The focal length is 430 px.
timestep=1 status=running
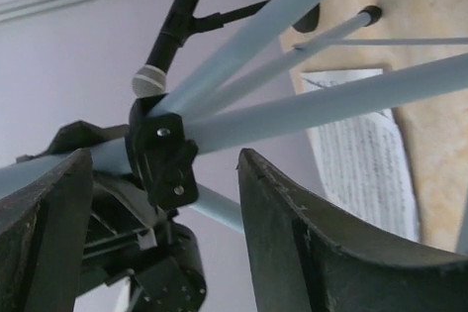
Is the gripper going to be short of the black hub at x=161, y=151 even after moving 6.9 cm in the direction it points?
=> nope
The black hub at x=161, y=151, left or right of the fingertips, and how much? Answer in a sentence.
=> The left/right displacement of the black hub at x=161, y=151 relative to the tool tip is 0.3 cm left.
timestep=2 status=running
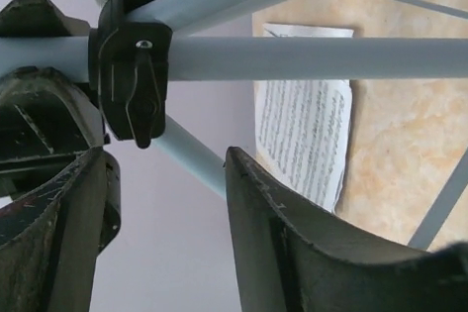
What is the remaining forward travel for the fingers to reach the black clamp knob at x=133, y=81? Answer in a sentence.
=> The approach-axis offset between the TCP and the black clamp knob at x=133, y=81 is 3.0 cm.
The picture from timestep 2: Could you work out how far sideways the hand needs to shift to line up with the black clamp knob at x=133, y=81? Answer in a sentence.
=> The lateral move that lines the hand up with the black clamp knob at x=133, y=81 is 1.3 cm left.
